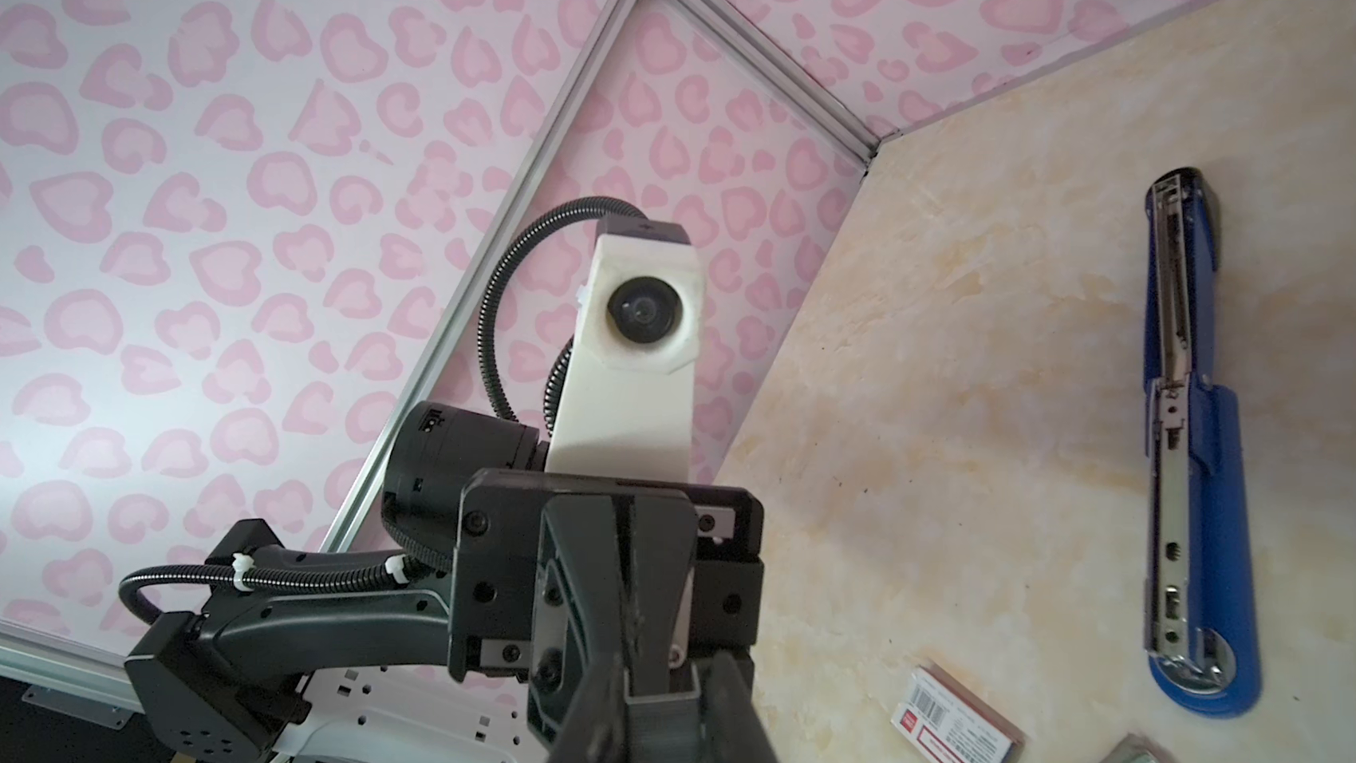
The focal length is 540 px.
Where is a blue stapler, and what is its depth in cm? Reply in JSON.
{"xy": [1198, 625], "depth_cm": 23.8}
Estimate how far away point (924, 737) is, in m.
0.328
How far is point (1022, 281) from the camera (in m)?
0.433
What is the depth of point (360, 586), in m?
0.300
